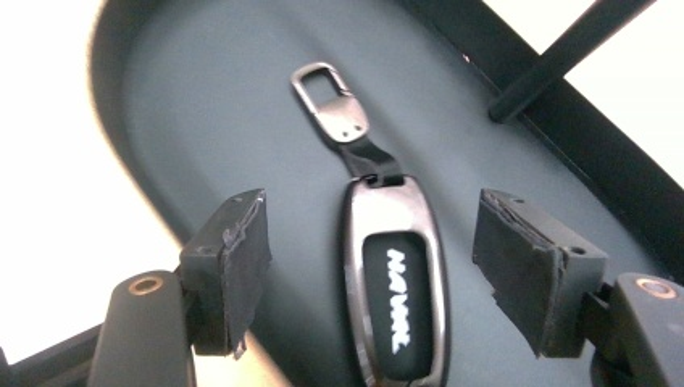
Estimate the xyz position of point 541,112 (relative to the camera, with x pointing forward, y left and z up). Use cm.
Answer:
(15.8, -9.1, 3.7)

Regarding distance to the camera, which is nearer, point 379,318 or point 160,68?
point 379,318

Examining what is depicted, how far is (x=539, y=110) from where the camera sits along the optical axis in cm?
15.8

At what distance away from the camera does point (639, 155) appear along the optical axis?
0.136 meters

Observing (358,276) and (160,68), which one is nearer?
(358,276)

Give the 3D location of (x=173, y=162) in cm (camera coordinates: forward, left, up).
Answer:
(15.1, 7.3, 1.3)

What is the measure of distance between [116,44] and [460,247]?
17.2cm

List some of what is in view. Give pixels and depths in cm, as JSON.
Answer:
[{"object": "dark key fob", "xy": [396, 274], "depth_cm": 13.9}, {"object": "post", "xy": [555, 55], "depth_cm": 12.4}, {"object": "oval black tray", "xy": [200, 105], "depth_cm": 15.9}, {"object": "metal clasp", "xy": [329, 100], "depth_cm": 16.4}]

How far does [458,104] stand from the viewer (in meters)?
0.167

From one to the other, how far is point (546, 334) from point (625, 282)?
0.70 inches

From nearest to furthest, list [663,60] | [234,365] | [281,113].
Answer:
[234,365]
[281,113]
[663,60]

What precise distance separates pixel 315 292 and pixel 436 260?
0.165 ft

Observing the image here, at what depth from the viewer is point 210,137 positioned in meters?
0.155

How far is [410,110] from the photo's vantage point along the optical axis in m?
0.165

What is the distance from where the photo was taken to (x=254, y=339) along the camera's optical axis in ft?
0.448

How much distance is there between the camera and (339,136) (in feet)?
0.520

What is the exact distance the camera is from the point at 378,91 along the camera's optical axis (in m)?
0.167
